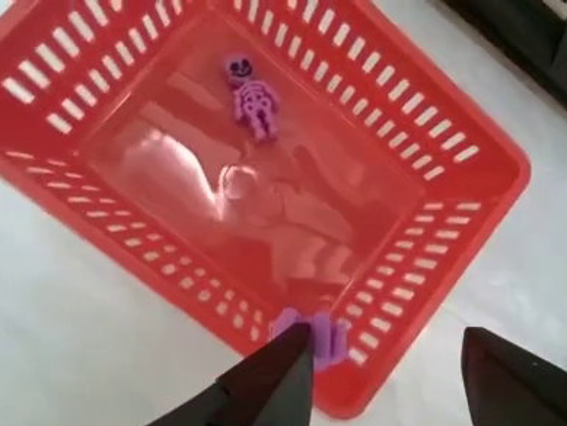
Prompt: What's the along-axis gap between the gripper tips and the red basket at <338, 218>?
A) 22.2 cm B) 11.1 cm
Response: B

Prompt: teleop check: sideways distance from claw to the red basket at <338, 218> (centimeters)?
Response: left by 1.2 cm

